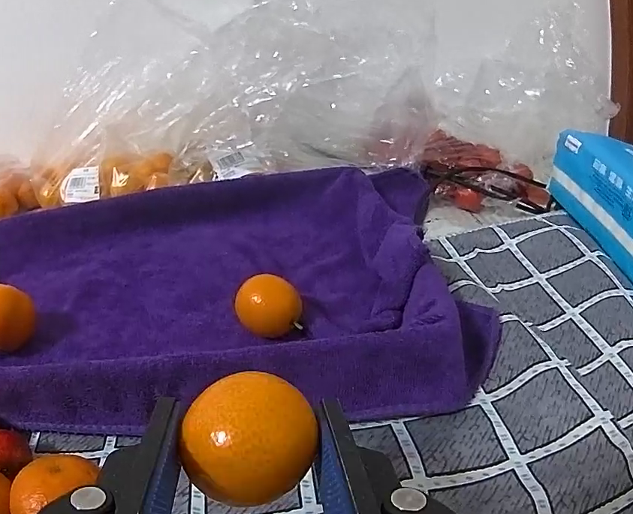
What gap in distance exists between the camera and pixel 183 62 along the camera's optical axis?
420mm

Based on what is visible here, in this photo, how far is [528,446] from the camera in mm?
164

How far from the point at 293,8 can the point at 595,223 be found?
0.827ft

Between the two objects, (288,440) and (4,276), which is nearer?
(288,440)

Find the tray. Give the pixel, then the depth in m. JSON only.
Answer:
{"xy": [165, 241], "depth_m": 0.338}

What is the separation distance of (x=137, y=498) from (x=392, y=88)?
1.119 ft

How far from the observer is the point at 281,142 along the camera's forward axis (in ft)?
1.25

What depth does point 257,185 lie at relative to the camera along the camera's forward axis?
35.2 cm

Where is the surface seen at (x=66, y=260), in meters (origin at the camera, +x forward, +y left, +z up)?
(0.326, 0.195, 0.000)

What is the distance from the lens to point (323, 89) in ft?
1.16

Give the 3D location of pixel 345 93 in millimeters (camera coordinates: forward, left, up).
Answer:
(353, -25, 130)

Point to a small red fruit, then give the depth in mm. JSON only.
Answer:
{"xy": [6, 452], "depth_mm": 151}

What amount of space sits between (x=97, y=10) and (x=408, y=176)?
37.8 cm

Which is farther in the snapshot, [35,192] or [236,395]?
[35,192]

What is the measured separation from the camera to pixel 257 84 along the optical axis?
1.248ft

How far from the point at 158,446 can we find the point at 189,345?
6.00 inches

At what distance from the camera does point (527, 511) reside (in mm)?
138

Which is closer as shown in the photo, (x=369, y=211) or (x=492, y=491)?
(x=492, y=491)

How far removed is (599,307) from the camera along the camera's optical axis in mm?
228
